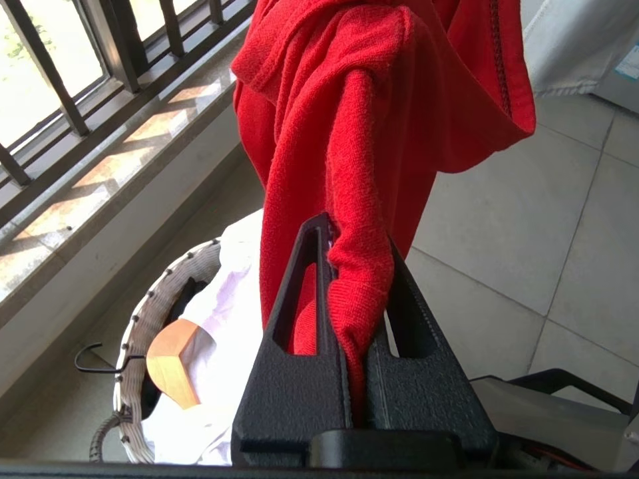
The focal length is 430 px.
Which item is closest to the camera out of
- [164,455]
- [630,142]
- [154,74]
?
[164,455]

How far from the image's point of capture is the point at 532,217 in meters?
1.132

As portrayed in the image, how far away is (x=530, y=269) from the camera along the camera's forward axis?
1.066m

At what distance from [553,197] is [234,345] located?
3.168ft

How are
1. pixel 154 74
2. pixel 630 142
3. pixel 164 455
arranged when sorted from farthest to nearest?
pixel 630 142 → pixel 154 74 → pixel 164 455

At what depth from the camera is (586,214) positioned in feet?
3.730

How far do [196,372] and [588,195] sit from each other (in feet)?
3.607

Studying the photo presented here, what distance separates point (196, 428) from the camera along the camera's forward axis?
534mm

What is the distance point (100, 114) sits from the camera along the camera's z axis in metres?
0.792

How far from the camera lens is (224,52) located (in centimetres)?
100.0

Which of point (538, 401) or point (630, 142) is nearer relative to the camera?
point (538, 401)

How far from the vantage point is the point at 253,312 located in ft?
1.926

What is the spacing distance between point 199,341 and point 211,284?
8.0 centimetres

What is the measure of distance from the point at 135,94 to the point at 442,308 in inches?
31.86

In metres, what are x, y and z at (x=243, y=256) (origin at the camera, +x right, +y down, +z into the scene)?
(-0.109, 0.024, 0.611)

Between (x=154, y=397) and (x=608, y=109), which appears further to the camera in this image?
(x=608, y=109)

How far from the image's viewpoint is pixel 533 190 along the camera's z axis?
1.169 m

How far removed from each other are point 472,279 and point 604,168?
519 mm

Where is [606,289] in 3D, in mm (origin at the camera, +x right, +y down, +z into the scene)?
(680, 120, 1045)

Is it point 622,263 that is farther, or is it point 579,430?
point 622,263

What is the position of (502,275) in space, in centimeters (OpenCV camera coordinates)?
(44.1, 8.6, 106.2)

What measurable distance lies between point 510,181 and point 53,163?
107.2cm

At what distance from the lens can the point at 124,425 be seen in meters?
0.524
